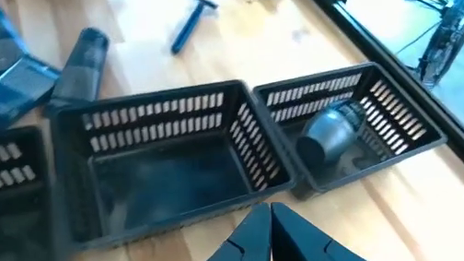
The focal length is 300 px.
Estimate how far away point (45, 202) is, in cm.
22.6
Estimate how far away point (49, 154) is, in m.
0.195
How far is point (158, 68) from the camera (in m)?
0.329
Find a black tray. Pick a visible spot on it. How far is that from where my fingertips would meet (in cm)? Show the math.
Where the fingertips would meet: pixel (274, 213), depth ≈ 10.9 cm
Black tray: pixel (168, 158), depth ≈ 26.6 cm
Ahead = object depth - fingertip depth = 26.6 - 10.9 = 15.7 cm
Right of the fingertips ≈ -7.9 cm
Down from the fingertips ≈ -2.2 cm
Total distance = sqrt(ahead^2 + right^2 + down^2) = sqrt(15.7^2 + (-7.9)^2 + (-2.2)^2) = 17.7 cm
